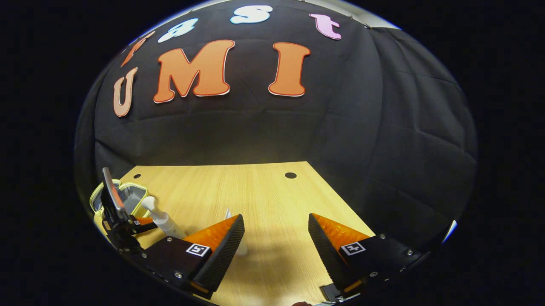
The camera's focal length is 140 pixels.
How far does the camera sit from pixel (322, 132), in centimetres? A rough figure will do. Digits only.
65
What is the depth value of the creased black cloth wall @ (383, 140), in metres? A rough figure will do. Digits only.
0.52
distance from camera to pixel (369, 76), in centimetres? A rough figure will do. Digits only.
44
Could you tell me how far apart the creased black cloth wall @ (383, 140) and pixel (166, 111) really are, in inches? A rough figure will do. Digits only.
41
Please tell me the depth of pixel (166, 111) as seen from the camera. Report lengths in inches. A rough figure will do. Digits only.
17
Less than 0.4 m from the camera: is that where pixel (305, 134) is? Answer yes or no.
No.
